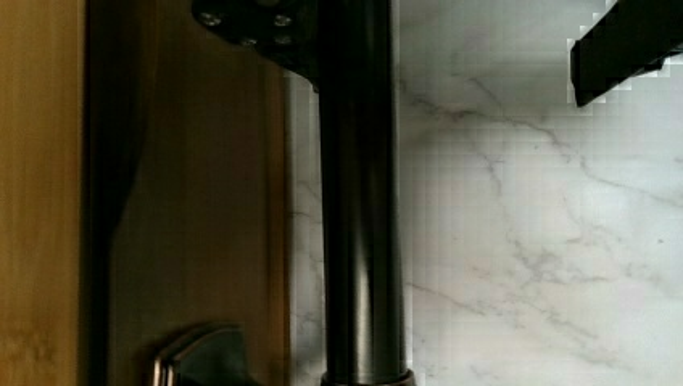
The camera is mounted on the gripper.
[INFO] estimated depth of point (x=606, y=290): 19.2 centimetres
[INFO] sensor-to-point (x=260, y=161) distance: 19.3 centimetres
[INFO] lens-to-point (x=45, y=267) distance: 9.8 centimetres
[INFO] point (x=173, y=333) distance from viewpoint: 13.2 centimetres
